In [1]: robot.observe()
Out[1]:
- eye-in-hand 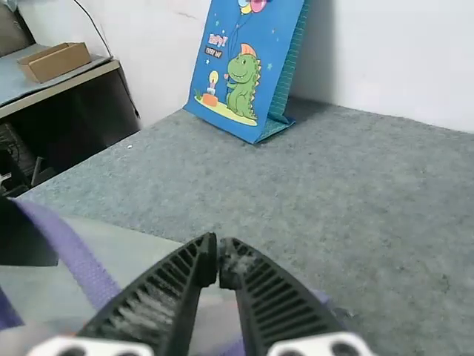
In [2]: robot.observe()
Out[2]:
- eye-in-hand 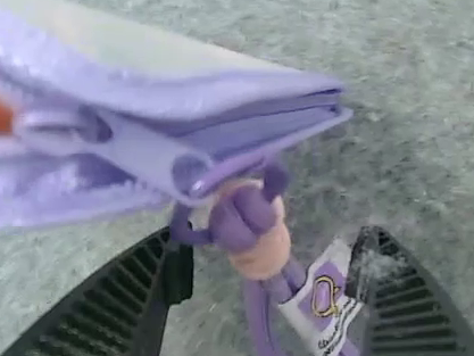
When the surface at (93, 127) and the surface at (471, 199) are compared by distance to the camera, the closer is the surface at (93, 127).
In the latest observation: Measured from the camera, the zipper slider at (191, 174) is 98 millimeters away.
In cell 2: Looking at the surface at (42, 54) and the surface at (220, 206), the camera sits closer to the surface at (42, 54).
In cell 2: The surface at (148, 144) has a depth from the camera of 93 millimeters.
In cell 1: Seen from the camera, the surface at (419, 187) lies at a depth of 346 millimeters.
